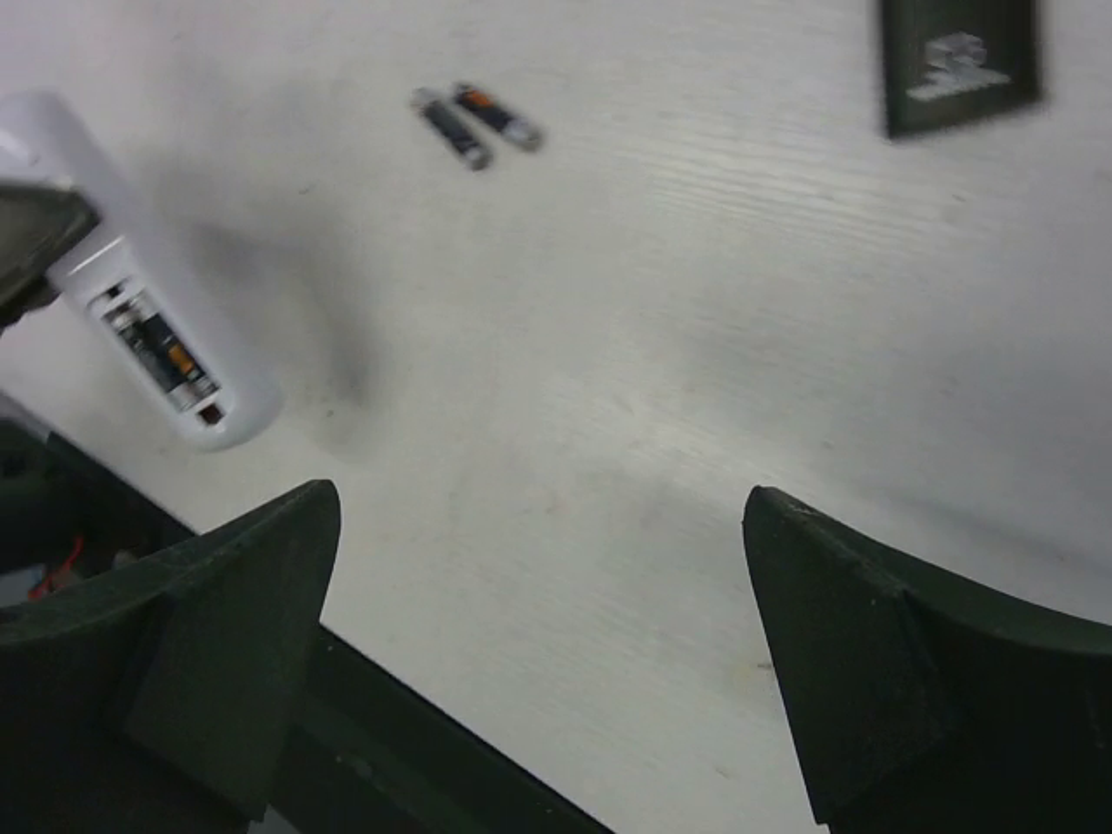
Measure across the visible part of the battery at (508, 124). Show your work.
Physical span: about 4.1 cm
Edge pixels: (456, 88), (539, 145)
Span in the image = sqrt((539 - 456)^2 + (145 - 88)^2) = 101 px
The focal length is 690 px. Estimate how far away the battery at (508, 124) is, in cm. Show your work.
Distance = focal length * physical span / span in the image = 690 * 4.1 / 101 = 28.0 cm
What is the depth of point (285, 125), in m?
0.329
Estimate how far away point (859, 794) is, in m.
0.095
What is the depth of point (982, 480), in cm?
20.5
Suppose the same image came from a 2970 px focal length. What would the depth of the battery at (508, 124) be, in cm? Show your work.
Distance = focal length * physical span / span in the image = 2970 * 4.1 / 101 = 120.6 cm
